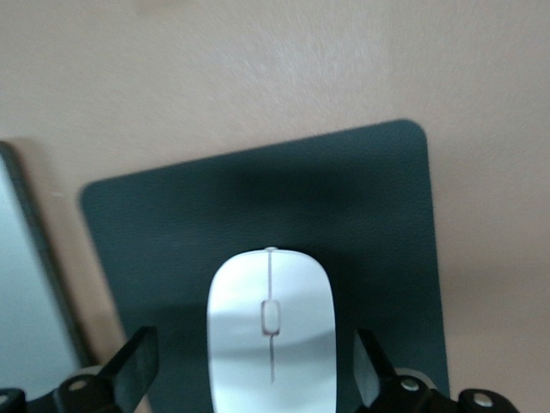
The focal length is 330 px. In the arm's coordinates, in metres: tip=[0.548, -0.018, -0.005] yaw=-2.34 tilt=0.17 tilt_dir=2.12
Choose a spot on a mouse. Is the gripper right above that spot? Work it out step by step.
Mouse: at (270, 311)
Going straight down, the gripper lands at: (256, 336)
Offset right in the image ≈ 0.007 m
Offset up in the image ≈ 0.018 m
Image right, in the arm's axes = (cos(yaw), sin(yaw)) = (cos(-2.34), sin(-2.34)) = (-0.696, -0.718)
Image up, in the arm's axes = (-sin(yaw), cos(yaw)) = (0.718, -0.696)
Move = offset right × image right + offset up × image up = 0.007 × (-0.696, -0.718) + 0.018 × (0.718, -0.696) = (0.008, -0.018) m
Target = tip + move = (0.548, -0.018) + (0.008, -0.018) = (0.556, -0.036) m
Distance to move = √(0.008² + (-0.018)²) = 0.01970 m
Lined up (within 0.02 m)? 0.01970 < 0.02, so yes
